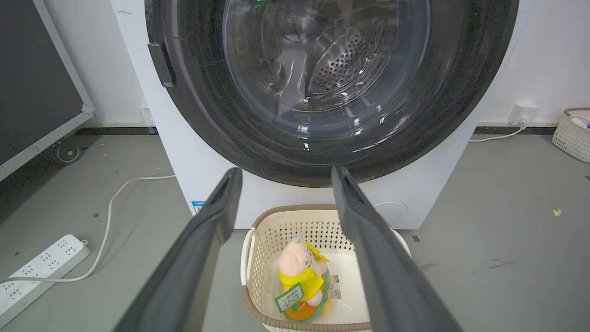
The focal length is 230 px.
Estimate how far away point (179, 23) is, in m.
0.303
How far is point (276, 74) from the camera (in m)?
0.400
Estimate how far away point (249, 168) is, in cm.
42.6
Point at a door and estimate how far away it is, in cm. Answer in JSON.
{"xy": [322, 152], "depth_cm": 40.7}
